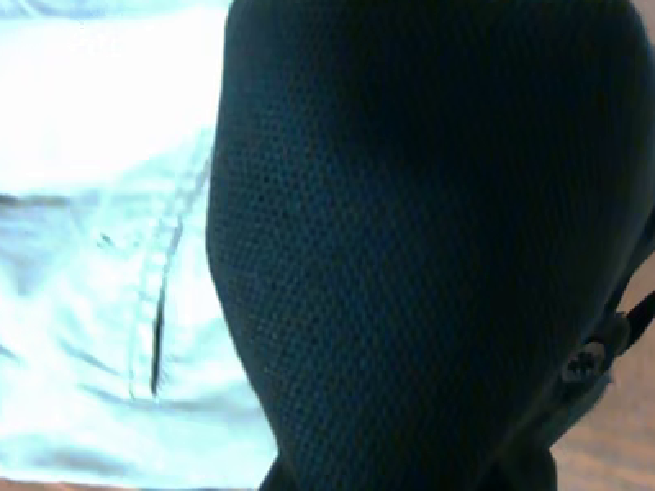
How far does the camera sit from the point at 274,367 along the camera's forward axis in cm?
7.3

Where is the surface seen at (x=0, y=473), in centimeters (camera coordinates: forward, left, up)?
(28.1, 16.1, -11.3)

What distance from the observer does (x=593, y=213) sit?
0.070 m

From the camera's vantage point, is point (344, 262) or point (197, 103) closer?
point (344, 262)

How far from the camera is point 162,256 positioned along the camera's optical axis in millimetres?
239

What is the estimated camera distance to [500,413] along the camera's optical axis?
68 millimetres

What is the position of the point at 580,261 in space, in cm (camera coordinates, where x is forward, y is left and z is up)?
(7.0, -3.5, -0.2)

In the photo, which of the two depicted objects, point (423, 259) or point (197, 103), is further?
point (197, 103)

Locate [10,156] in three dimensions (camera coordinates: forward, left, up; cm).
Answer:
(28.4, 15.7, 4.5)

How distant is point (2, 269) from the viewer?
26.5 centimetres

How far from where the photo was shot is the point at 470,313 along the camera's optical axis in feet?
0.221

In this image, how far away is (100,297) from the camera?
0.247m

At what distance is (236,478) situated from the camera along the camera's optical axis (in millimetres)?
242

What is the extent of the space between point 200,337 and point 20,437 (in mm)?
114

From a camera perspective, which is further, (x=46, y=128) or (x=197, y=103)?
(x=46, y=128)

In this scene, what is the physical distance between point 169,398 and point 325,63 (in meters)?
0.206

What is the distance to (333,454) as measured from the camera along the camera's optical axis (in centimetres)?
6.8

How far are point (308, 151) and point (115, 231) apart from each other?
20.2 cm

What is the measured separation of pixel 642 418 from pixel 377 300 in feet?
0.735

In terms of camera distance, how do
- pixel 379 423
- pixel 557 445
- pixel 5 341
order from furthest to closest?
1. pixel 5 341
2. pixel 557 445
3. pixel 379 423

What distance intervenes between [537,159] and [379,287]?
27 mm

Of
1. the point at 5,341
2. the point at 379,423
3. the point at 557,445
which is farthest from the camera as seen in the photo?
the point at 5,341
